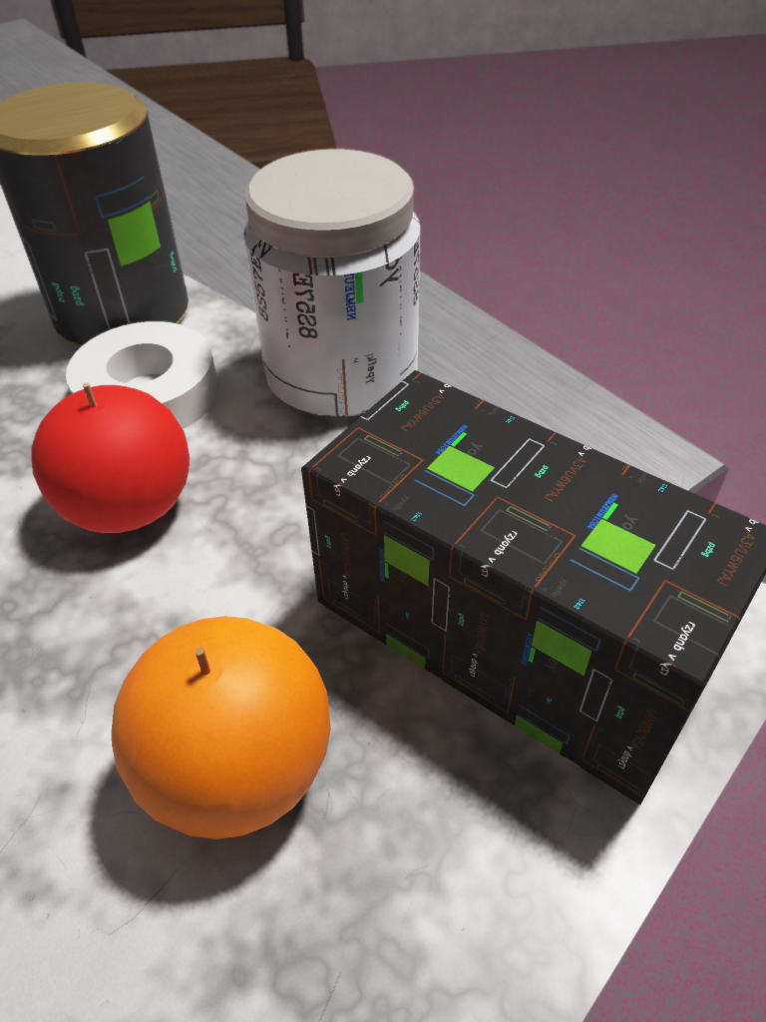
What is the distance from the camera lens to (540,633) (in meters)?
0.23

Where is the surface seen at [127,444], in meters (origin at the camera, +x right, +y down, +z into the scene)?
(-0.096, -0.025, 0.303)

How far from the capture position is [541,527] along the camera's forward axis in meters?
0.24

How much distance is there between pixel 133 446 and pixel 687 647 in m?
0.21

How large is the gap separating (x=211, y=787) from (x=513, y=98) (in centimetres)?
269.5

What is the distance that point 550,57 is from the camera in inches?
107.79

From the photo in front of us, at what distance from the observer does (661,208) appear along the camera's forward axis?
2.01 meters

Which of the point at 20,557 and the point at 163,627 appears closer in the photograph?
the point at 163,627

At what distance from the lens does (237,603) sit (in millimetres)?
314

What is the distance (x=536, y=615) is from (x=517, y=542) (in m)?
0.02

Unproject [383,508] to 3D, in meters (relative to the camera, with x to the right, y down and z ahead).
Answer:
(0.000, -0.001, 0.245)

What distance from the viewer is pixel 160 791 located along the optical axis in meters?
0.22

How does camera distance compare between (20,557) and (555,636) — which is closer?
(555,636)

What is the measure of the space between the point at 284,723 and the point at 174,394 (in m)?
0.20

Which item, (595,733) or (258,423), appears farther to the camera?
(258,423)

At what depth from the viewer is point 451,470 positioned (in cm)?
25.6

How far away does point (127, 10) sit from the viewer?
136.9 cm
